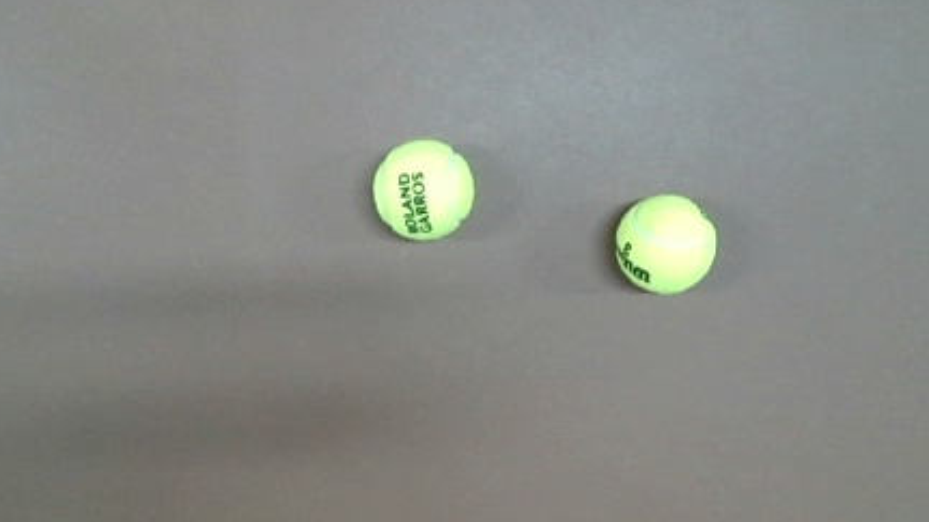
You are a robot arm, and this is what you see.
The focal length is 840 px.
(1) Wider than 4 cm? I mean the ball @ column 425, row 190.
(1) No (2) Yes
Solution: 2
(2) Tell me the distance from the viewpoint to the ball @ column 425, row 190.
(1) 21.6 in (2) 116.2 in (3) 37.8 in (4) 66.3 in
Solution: 1
